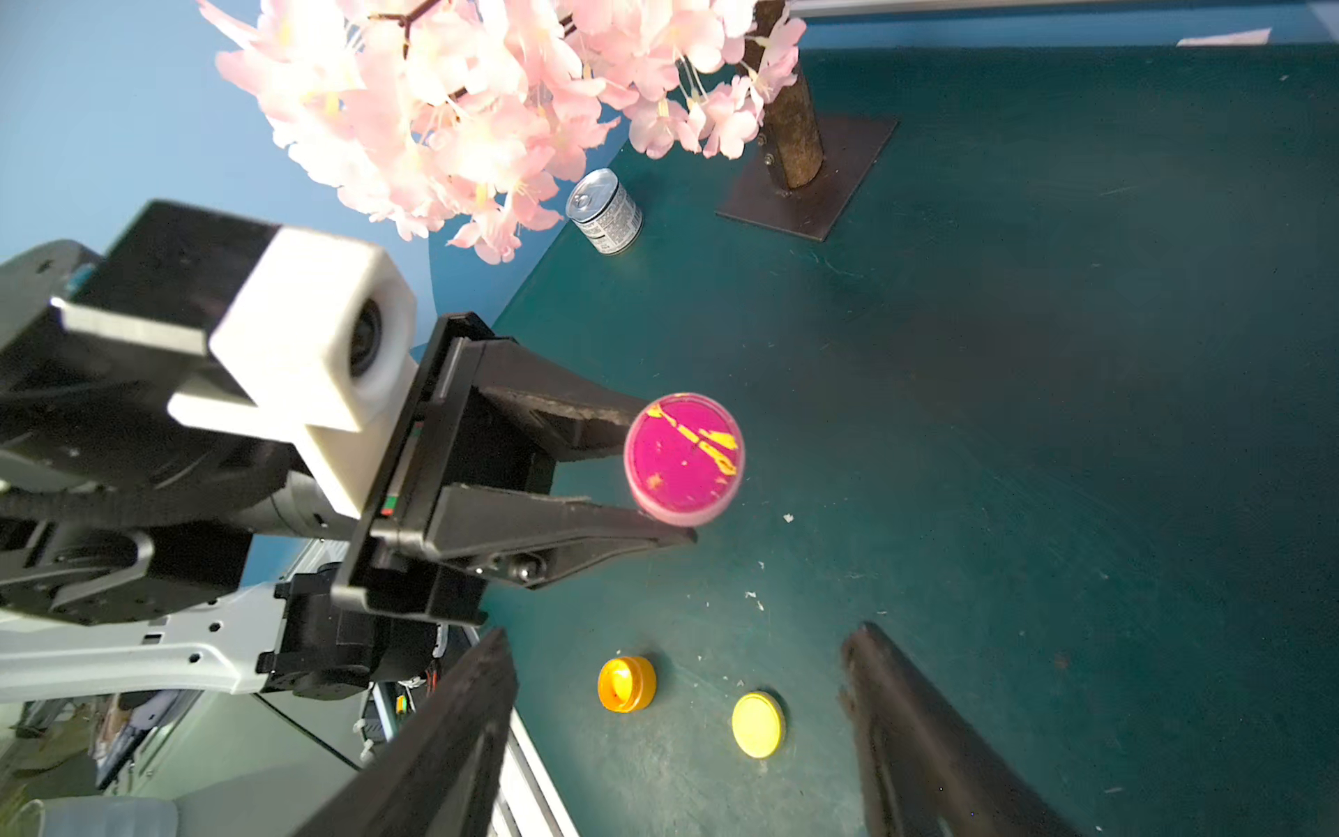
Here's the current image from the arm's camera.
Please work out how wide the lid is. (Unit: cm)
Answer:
3.4 cm.
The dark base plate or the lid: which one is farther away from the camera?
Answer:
The dark base plate.
